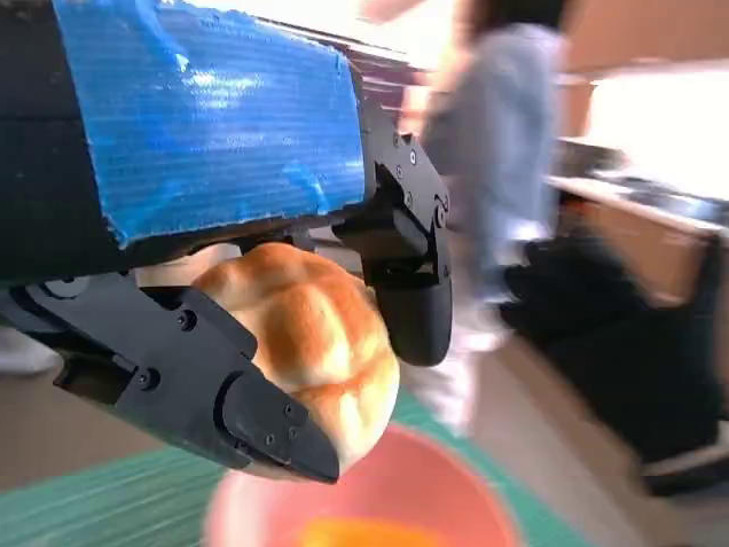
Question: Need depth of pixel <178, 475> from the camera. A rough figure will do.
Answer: 40 cm

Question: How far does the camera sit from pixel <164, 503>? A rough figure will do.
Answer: 37 cm

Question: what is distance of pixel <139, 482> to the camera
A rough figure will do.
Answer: 39 cm

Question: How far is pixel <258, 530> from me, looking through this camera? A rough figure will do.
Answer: 31 cm

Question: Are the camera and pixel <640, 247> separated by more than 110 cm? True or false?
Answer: true

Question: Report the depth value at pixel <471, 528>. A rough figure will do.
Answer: 32 cm

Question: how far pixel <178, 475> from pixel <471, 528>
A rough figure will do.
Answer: 26 cm

